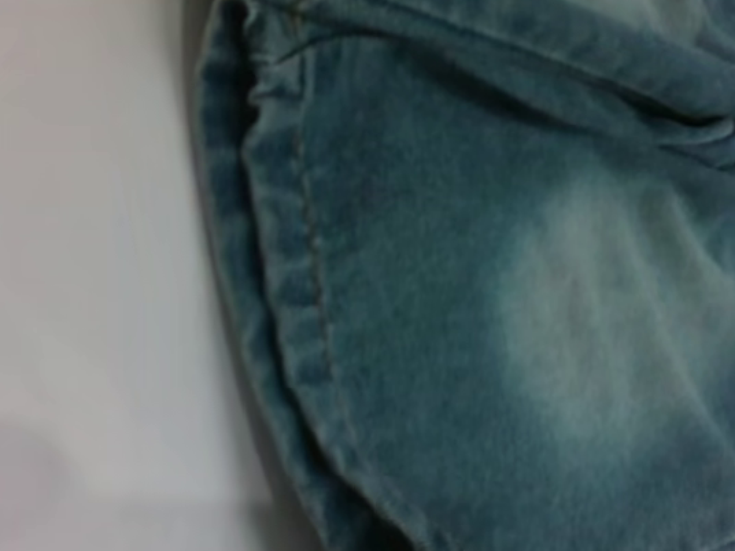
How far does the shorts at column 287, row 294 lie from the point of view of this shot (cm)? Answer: 18.2
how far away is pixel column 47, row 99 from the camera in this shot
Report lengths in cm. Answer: 15.3
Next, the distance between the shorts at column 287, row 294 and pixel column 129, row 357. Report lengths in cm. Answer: 3.8
